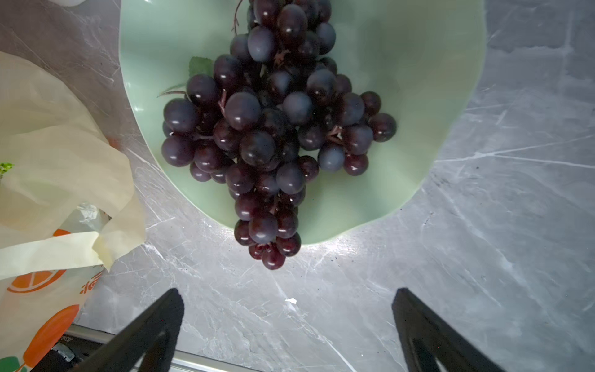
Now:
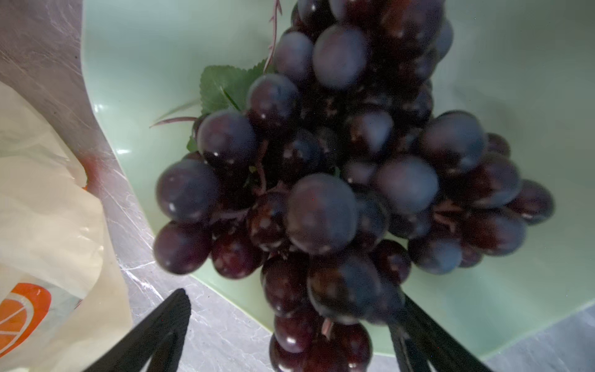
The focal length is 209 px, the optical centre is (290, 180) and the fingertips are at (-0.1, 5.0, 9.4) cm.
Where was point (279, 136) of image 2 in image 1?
[231, 88]
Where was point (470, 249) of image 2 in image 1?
[348, 154]
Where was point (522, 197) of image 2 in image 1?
[376, 121]
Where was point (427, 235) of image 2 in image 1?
[323, 146]
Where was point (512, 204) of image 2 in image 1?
[369, 124]
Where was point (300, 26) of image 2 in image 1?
[249, 32]
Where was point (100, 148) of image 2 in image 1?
[115, 131]
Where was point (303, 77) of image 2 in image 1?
[245, 58]
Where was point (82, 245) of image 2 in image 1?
[114, 185]
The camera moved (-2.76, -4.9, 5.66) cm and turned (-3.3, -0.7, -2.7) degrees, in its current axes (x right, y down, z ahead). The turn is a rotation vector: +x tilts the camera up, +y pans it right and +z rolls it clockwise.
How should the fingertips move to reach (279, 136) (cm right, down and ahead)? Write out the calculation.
In image 1: (231, 88)
Lens distortion: small, but non-square pixels can throw off triangulation
Depth by eye ≈ 7.3 cm
Right of the camera = (x - centre x) * depth / focal length = (279 - 290) * 7.3 / 209 = -0.4 cm
Down from the camera = (y - centre y) * depth / focal length = (136 - 180) * 7.3 / 209 = -1.5 cm
Offset = (right, down, depth) - fingertips = (-0.4, -1.5, 7.3) - (-0.1, 5.0, 9.4) = (-0.3, -6.5, -2.1) cm
If I closed now, would that point be between the fingertips? no
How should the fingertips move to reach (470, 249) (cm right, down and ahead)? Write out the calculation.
In image 1: (348, 154)
Lens distortion: small
With the camera's turn undone = (348, 154) rotated by (3.3, 0.7, 2.7) degrees = (353, 144)
Parallax in x = 353 - 470 = -117 px
Pixels from centre = 353 - 290 = 63 px
Depth = (focal length * move right - pixels from centre * move ahead) / parallax = (209 * (-2.76) - 63 * 5.66) / (-117) = (-576.84 - 356.58) / (-117) = -933.42 / (-117) = 8.0 cm
Right of the camera = (x - centre x) * depth / focal length = (470 - 290) * 8.0 / 209 = 6.9 cm
Down from the camera = (y - centre y) * depth / focal length = (249 - 180) * 8.0 / 209 = 2.6 cm
Offset = (right, down, depth) - fingertips = (6.9, 2.6, 8.0) - (-0.1, 5.0, 9.4) = (7.0, -2.4, -1.4) cm
If I closed now, would that point be between the fingertips? no
